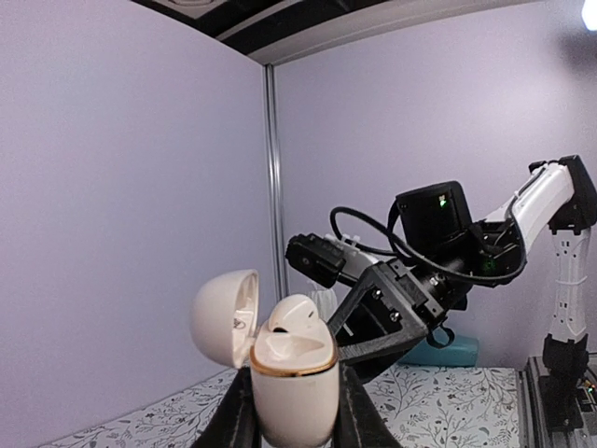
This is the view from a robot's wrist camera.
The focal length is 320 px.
What distance separates the spot at (365, 52) from the camera (millimetres)? Return JSON.

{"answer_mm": 832}

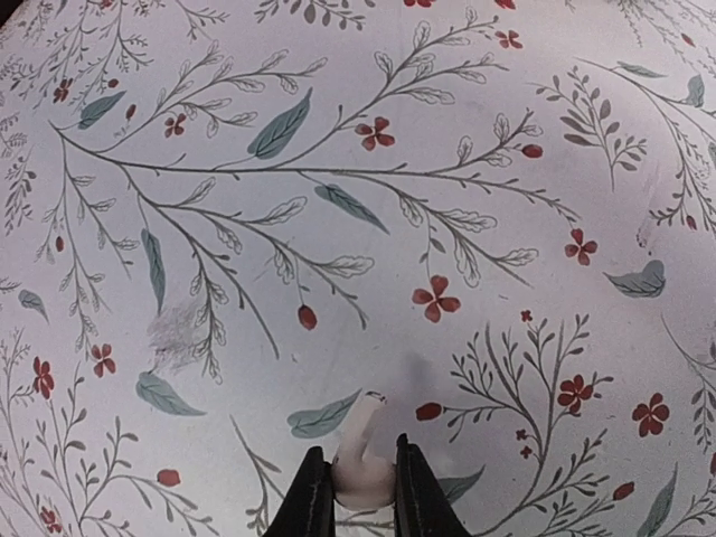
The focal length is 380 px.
What distance separates the spot at (517, 358) from the camera (millimetres)? Return JSON.

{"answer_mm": 113}

